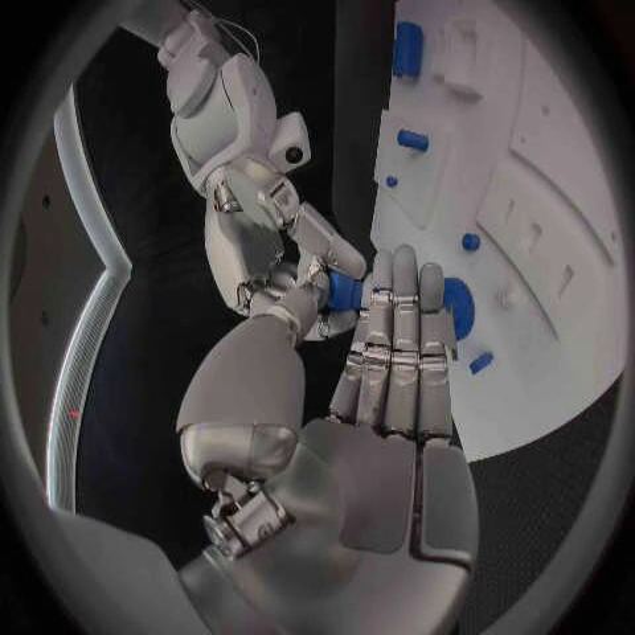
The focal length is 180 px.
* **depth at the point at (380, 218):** 13.0 inches.
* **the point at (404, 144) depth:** 5.8 inches.
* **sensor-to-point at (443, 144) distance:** 5.1 inches.
